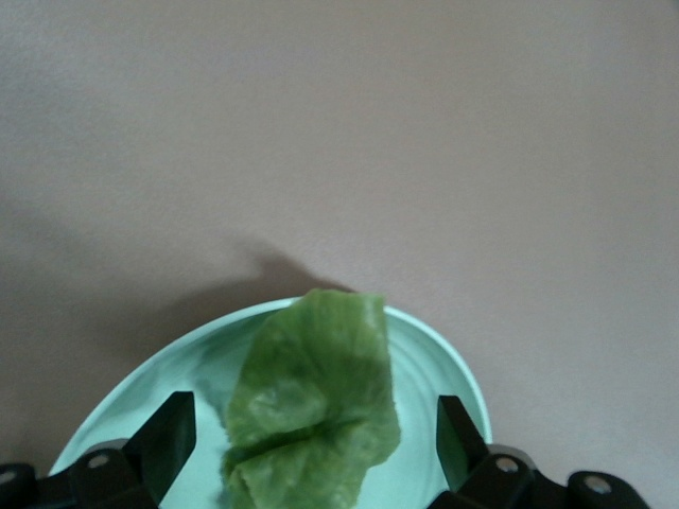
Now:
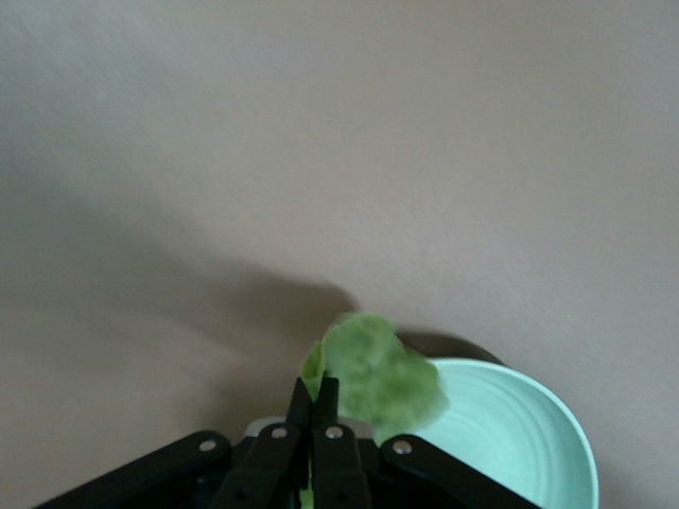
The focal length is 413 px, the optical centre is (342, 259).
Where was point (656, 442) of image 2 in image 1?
[543, 391]
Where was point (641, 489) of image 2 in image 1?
[531, 441]
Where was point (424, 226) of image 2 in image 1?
[288, 145]
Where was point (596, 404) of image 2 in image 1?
[487, 355]
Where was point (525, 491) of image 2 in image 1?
[419, 458]
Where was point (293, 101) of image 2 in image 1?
out of view
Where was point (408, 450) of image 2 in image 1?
on the gripper
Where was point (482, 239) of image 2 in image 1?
[356, 165]
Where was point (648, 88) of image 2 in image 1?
[517, 18]
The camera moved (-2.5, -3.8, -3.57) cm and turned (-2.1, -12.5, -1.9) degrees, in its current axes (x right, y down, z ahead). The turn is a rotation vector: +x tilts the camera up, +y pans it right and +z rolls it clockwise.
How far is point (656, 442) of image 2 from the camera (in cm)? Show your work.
Same point in image 1: (543, 391)
Lens distortion: small
Corrected for the turn = (543, 391) rotated by (2.1, 12.5, 1.9) degrees = (661, 401)
Shift in y = 401 - 442 = -41 px
Pixels from centre = 401 - 259 = 142 px
Depth = (focal length × move down - pixels from centre × move ahead) / shift = (413 × (-3.8) - 142 × (-3.57)) / (-41) = (-1569.4 - (-506.94)) / (-41) = -1062.46 / (-41) = 25.9 cm
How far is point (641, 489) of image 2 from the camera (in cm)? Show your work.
Same point in image 1: (531, 441)
Lens distortion: small
Corrected for the turn = (531, 441) rotated by (2.1, 12.5, 1.9) degrees = (642, 455)
Shift in y = 455 - 489 = -34 px
Pixels from centre = 455 - 259 = 196 px
Depth = (focal length × move down - pixels from centre × move ahead) / shift = (413 × (-3.8) - 196 × (-3.57)) / (-34) = (-1569.4 - (-699.72)) / (-34) = -869.68 / (-34) = 25.6 cm
